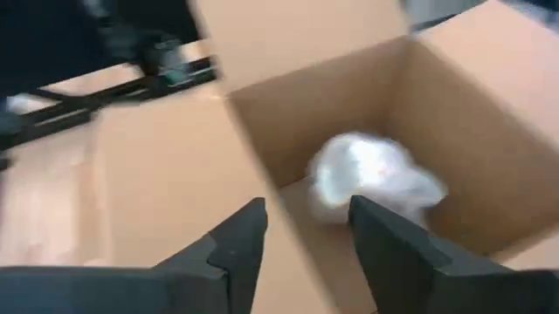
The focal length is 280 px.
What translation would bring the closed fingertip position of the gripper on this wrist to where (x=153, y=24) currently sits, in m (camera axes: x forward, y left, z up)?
(0.514, 0.293, 0.315)

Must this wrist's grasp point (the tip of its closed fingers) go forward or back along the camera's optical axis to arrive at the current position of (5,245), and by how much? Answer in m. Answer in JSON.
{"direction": "forward", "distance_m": 0.415}

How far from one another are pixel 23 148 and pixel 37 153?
0.049 m

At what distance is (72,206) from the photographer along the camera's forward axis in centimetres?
56.3

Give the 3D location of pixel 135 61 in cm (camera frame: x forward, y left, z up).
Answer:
(62.5, 32.2, 21.5)

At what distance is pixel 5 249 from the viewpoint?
0.520m

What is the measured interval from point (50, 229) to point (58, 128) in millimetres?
268

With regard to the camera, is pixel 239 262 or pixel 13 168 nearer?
pixel 239 262

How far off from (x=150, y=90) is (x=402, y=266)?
0.738m

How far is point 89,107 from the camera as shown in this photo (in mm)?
674

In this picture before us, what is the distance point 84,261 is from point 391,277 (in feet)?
1.934

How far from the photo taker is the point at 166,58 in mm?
656

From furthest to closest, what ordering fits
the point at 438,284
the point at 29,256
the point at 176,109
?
the point at 29,256
the point at 176,109
the point at 438,284

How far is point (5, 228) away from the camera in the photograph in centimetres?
54.4

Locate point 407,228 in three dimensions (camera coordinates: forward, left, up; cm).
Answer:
(7.7, -3.5, -1.9)

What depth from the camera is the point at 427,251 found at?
64 mm

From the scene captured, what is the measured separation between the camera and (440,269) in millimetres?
57

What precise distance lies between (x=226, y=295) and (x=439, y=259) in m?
0.046

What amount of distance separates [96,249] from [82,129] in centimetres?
32.5

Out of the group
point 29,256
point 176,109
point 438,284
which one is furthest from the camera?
point 29,256

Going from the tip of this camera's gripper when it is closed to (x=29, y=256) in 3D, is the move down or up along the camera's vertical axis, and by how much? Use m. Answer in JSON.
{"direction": "down", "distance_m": 0.161}

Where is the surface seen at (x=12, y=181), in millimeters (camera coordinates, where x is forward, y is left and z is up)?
(606, 579, -51)

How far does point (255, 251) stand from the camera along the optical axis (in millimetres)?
84

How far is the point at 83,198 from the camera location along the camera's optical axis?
0.572 meters

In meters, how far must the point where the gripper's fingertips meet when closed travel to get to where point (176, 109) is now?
0.198

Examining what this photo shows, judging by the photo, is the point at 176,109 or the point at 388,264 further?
the point at 176,109
